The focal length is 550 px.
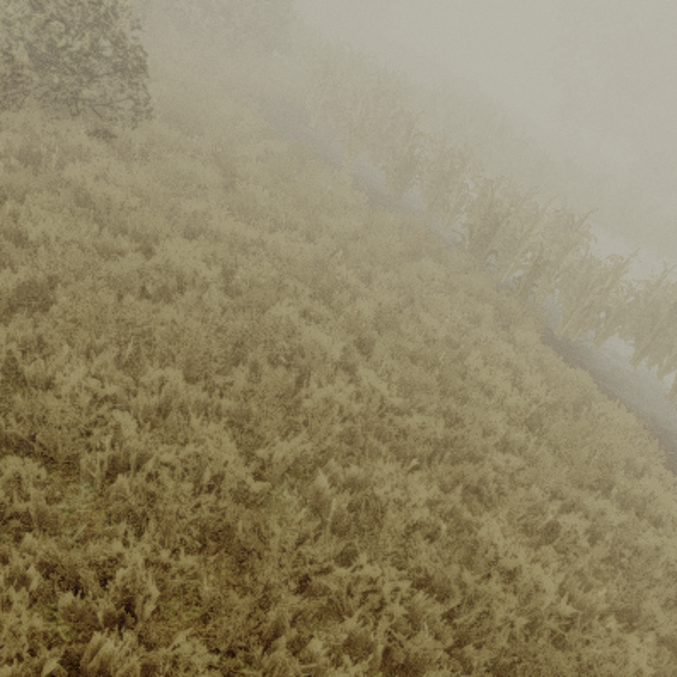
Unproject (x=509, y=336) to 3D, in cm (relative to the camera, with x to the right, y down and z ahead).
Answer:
(297, -1, 916)

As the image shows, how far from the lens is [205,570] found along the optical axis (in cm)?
403

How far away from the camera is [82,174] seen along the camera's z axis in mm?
8120

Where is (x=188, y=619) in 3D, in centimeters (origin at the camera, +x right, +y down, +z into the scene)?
(-104, 198, 378)

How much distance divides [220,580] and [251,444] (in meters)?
1.36

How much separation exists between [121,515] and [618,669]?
4047 mm

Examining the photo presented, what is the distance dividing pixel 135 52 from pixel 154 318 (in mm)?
5692

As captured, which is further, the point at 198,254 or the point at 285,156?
the point at 285,156

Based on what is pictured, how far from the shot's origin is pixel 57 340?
5323mm

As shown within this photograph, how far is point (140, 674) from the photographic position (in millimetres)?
3330

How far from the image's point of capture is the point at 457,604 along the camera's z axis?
4.47 meters

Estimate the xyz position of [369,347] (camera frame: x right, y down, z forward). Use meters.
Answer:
(0.46, 0.15, 7.57)

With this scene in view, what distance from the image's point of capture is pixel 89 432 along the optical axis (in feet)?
16.4

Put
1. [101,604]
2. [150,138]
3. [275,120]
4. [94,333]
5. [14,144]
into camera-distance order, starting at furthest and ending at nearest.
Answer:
[275,120] → [150,138] → [14,144] → [94,333] → [101,604]

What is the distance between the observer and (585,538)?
5.13 m

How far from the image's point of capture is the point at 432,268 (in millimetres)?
9861

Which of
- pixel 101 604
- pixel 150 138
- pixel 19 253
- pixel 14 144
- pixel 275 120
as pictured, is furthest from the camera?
pixel 275 120

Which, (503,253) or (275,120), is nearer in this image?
(503,253)

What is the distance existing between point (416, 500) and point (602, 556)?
2.38 metres

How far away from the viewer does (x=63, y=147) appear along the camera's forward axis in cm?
927

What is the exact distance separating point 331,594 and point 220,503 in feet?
3.63

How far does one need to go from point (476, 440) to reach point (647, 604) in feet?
7.57

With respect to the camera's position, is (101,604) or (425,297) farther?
(425,297)
